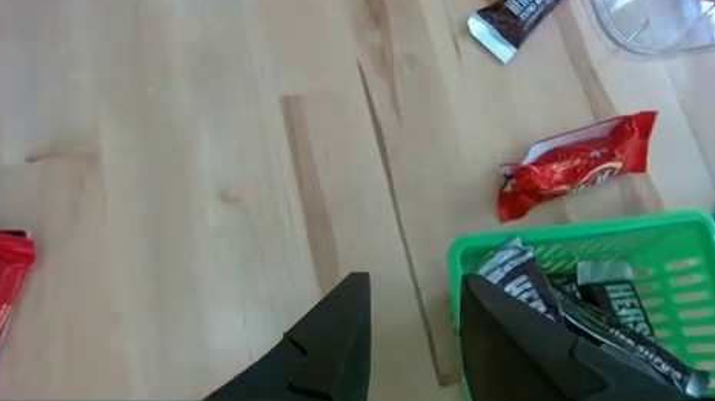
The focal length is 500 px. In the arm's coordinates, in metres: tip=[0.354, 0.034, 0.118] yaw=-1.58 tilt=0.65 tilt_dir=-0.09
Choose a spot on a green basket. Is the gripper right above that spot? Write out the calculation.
Green basket: pixel (612, 304)
Where the gripper would land: (386, 336)
Error right in the image ≈ 0.099 m
Error up in the image ≈ 0.012 m
Image right, in the arm's axes = (cos(yaw), sin(yaw)) = (cos(-1.58), sin(-1.58)) = (-0.009, -1.000)
Image up, in the arm's axes = (-sin(yaw), cos(yaw)) = (1.000, -0.009)
Move = error right × image right + error up × image up = 0.099 × (-0.009, -1.000) + 0.012 × (1.000, -0.009) = (0.011, -0.099) m
Goal = tip + move = (0.354, 0.034) + (0.011, -0.099) = (0.365, -0.065) m
Length of the move = √(0.011² + (-0.099)²) = 0.100 m
Lined up (within 0.02 m)? 0.100 ≥ 0.02, so no
